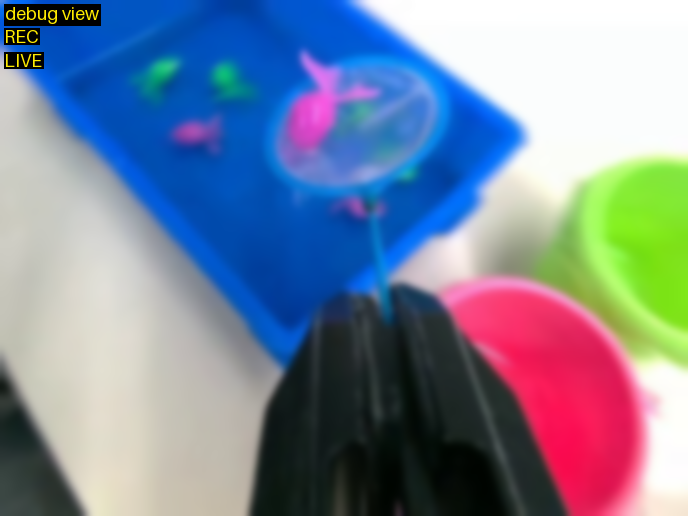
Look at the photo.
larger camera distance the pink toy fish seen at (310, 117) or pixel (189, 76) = pixel (189, 76)
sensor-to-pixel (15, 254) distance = 27.3 cm
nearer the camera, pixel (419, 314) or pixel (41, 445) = pixel (419, 314)
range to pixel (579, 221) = 20.8 cm
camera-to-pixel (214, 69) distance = 31.6 cm
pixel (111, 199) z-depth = 28.8 cm
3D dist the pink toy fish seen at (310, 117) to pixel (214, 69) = 17.6 cm
